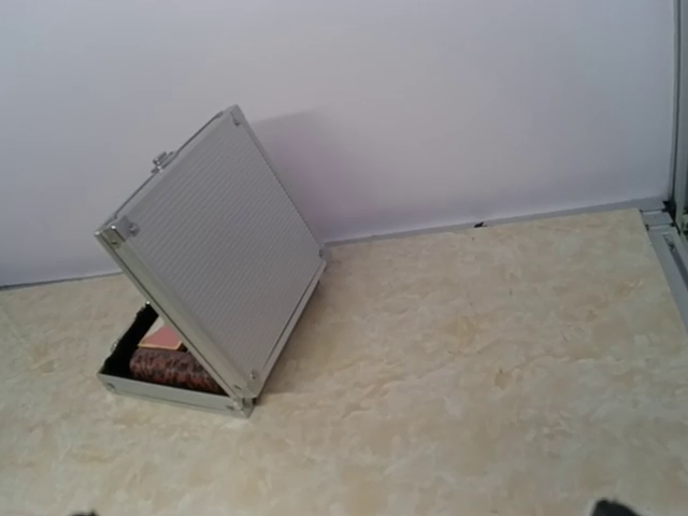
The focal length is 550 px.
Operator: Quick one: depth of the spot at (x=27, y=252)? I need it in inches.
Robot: The spot at (x=27, y=252) sits 34.4 inches from the camera.
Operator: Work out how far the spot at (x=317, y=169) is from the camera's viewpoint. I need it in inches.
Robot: Seen from the camera, the spot at (x=317, y=169) lies at a depth of 26.7 inches.
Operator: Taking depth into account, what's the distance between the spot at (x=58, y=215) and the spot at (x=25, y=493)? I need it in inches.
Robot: The spot at (x=58, y=215) and the spot at (x=25, y=493) are 17.2 inches apart.
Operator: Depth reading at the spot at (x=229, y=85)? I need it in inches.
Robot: The camera is separated from the spot at (x=229, y=85) by 24.4 inches.
